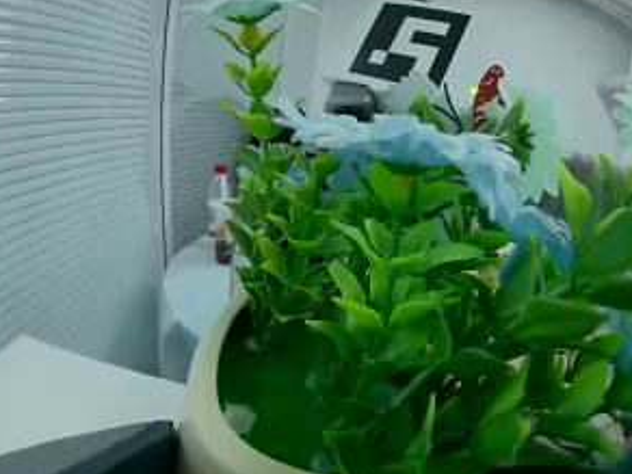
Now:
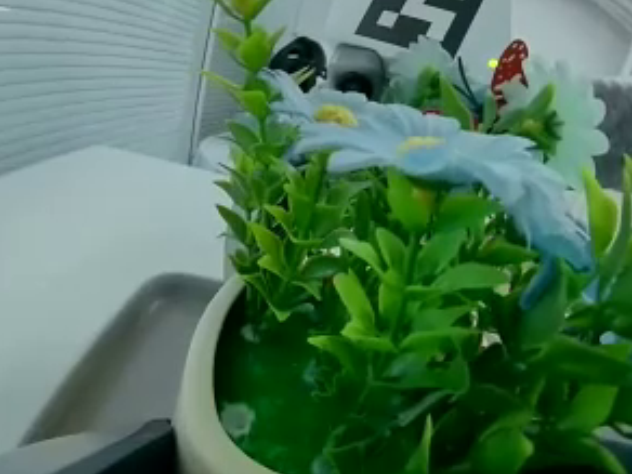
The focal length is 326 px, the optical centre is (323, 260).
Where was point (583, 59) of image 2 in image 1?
[583, 66]
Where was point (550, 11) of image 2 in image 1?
[543, 23]
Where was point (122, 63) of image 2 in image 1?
[46, 210]
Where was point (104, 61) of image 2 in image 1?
[21, 218]
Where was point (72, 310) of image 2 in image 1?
out of view
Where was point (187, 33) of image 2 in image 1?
[131, 141]
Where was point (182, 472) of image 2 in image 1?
on the gripper
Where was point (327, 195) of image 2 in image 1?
moved
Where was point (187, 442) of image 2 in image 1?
on the gripper
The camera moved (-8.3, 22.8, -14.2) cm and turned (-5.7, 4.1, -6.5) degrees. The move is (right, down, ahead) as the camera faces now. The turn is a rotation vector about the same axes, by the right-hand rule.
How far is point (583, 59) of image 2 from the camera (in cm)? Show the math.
In image 1: (583, 66)
Lens distortion: too large to triangulate
Depth ≈ 254.3 cm
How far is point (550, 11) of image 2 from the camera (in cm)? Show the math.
In image 1: (543, 23)
Lens distortion: too large to triangulate
Depth ≈ 238.5 cm
